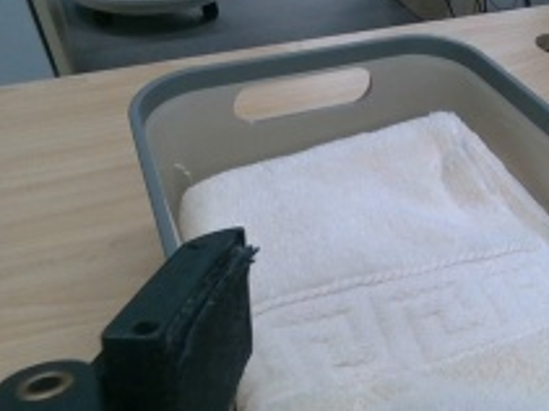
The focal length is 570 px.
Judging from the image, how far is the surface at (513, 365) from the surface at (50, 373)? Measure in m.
Around 0.162 m.
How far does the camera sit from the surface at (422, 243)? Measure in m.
Around 0.240 m.
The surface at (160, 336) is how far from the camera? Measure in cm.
Around 6.9 cm.
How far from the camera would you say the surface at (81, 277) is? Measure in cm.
Around 32.2 cm.
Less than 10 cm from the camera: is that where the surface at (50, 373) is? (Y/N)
Y.
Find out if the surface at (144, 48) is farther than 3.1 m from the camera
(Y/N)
N.
